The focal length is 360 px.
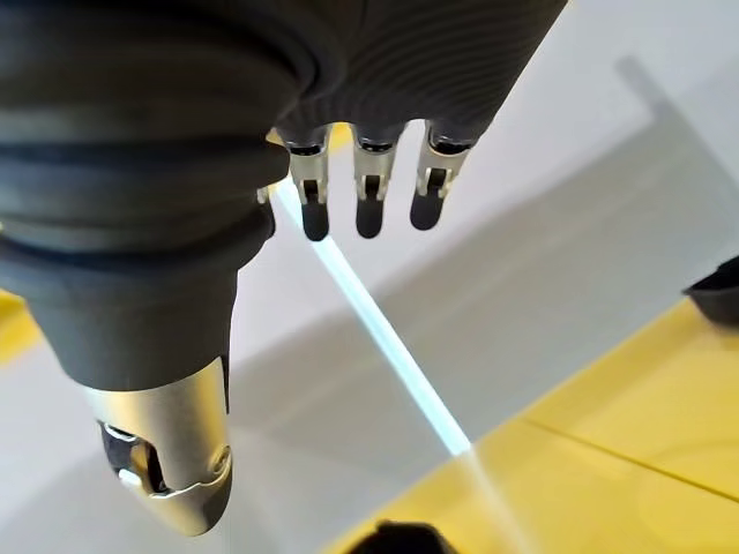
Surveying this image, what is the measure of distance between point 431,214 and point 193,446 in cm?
14.5

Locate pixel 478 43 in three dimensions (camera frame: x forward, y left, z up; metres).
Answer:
(0.069, -0.024, 0.048)

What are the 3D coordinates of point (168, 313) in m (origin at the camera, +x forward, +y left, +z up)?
(0.063, 0.031, -0.003)

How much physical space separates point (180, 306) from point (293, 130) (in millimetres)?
66

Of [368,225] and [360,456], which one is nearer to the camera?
[368,225]

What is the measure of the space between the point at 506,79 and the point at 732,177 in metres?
1.003

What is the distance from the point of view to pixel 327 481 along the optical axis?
2.117ft

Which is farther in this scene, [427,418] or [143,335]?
[427,418]

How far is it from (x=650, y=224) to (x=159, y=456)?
910 millimetres

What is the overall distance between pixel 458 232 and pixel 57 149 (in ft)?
2.313

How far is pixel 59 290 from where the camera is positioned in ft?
0.178

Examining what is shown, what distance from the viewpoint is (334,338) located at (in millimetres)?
674

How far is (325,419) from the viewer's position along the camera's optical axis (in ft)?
2.160

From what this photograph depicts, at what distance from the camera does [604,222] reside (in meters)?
0.714

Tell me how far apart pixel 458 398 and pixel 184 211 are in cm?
68.4

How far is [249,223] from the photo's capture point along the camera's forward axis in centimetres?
6.7

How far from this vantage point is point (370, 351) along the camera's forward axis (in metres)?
0.674

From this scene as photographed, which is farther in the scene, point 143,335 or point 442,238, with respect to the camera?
point 442,238

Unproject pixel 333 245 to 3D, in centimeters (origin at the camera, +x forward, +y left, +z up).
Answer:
(69.1, 3.6, 9.4)

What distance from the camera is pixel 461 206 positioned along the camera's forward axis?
70.4 centimetres

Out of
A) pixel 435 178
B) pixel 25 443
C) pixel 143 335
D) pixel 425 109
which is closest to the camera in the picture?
pixel 143 335

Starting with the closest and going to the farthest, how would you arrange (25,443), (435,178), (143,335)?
(143,335)
(435,178)
(25,443)

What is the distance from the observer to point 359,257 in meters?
0.694
